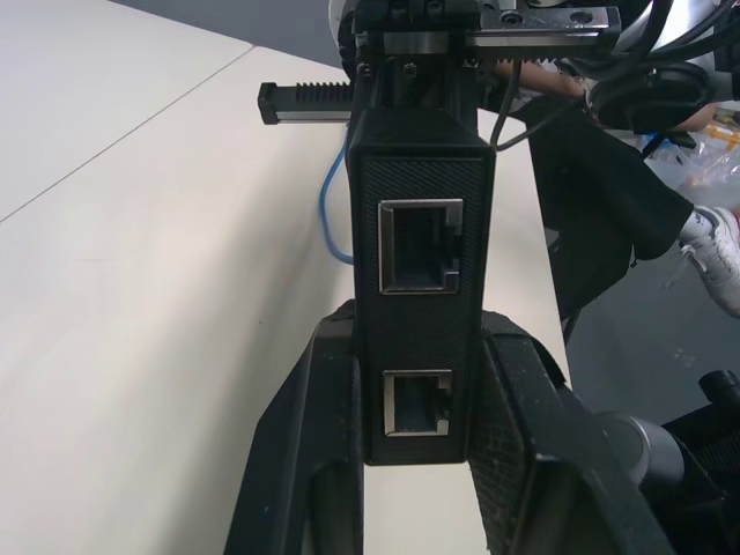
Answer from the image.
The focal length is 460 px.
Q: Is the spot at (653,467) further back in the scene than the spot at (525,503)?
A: Yep.
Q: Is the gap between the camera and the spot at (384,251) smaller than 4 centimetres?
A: Nope.
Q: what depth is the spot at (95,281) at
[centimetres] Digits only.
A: 26.6
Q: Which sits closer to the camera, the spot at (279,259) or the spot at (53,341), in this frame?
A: spot at (53,341)
